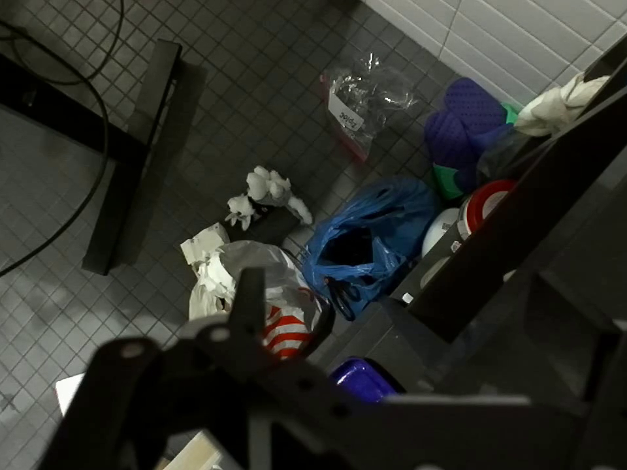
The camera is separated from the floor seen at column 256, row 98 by 120.5 centimeters.
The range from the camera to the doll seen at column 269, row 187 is 111.0 centimeters.
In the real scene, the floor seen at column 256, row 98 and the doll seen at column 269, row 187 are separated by 25.5 centimeters, point to point.
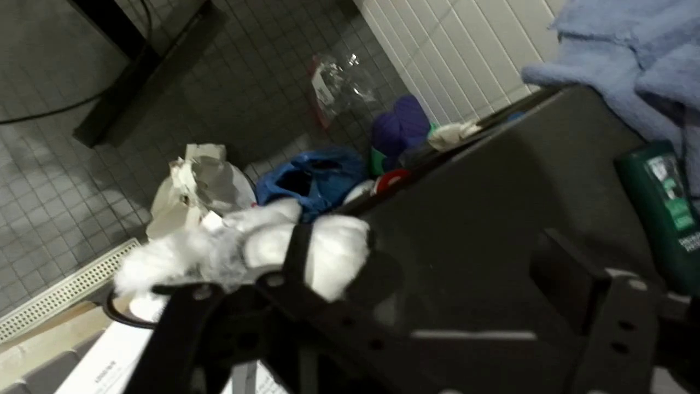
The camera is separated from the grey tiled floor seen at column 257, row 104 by 126.3 centimeters.
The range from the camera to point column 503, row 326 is 34.5 centimeters.
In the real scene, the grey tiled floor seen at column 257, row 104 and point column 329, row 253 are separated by 111.4 centimeters, point to point.
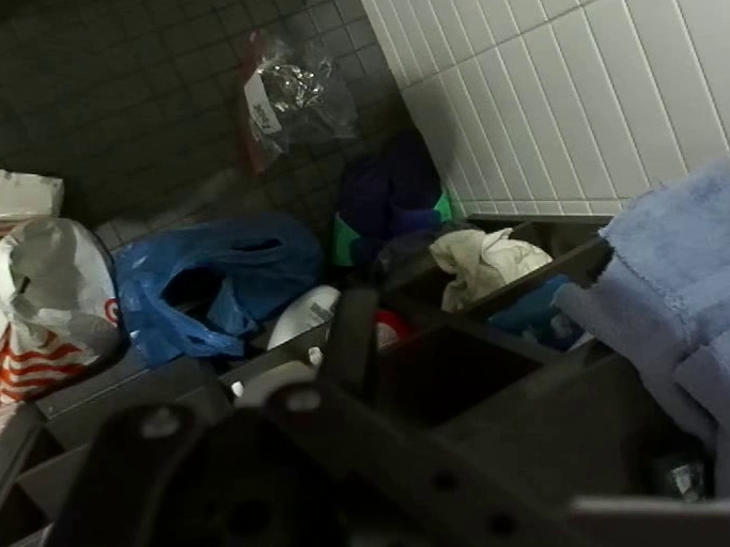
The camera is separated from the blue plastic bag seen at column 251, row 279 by 124.5 centimeters.
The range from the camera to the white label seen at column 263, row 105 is 133.0 centimeters.
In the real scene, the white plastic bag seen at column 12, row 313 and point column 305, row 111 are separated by 56.6 centimeters, point to point.
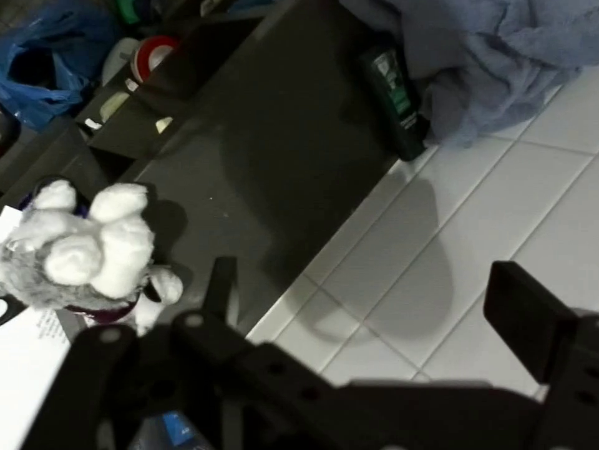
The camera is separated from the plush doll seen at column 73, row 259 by 29.2 centimeters.
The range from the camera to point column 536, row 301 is 13.5 centimeters.
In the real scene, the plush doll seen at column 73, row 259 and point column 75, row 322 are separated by 12.2 centimeters, point to point.
